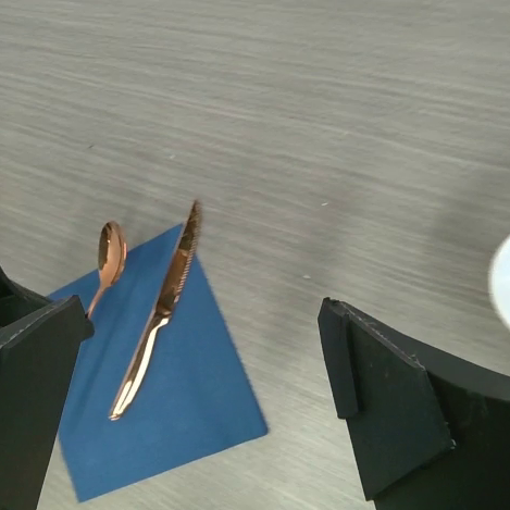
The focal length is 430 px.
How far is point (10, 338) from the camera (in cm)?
10.3
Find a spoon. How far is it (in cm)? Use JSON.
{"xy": [111, 245], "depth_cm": 35.2}
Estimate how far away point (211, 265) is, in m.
0.389
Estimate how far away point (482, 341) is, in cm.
31.3
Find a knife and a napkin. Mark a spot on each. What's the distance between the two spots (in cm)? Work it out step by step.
Knife: pixel (161, 312), depth: about 39.6 cm
Napkin: pixel (196, 408), depth: about 37.5 cm
Gap in the image plane: about 8.8 cm
Depth gap = 39.6 - 37.5 = 2.1 cm
Distance = sqrt(gap in the image plane^2 + depth gap^2) = sqrt(8.8^2 + 2.1^2) = 9.0 cm
